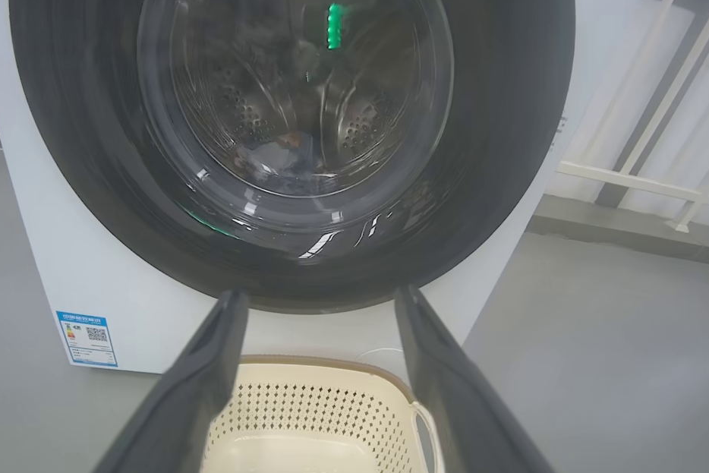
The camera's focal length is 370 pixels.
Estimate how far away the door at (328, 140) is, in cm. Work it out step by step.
Actual size ≈ 44.8 cm
Edges: (44, 140), (548, 140)
Apparent size = 548 − 44 = 504 px
Depth = focal length × actual size / apparent size = 370 × 44.8 / 504 = 32.9 cm
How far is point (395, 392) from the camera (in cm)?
47.9
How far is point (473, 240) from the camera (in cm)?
38.2
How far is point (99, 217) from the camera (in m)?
0.37
